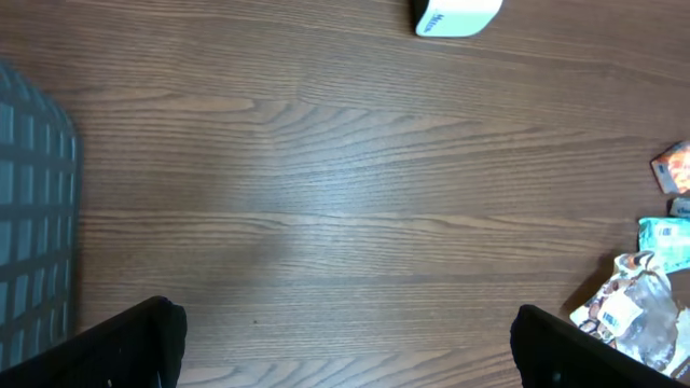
the point at (73, 116) distance from lens (centimetres): 34.1
the point at (372, 354) distance from lens (centimetres): 40.3
the point at (136, 317) distance from lens (centimetres): 8.0
the point at (546, 192) distance from lens (centimetres): 46.3
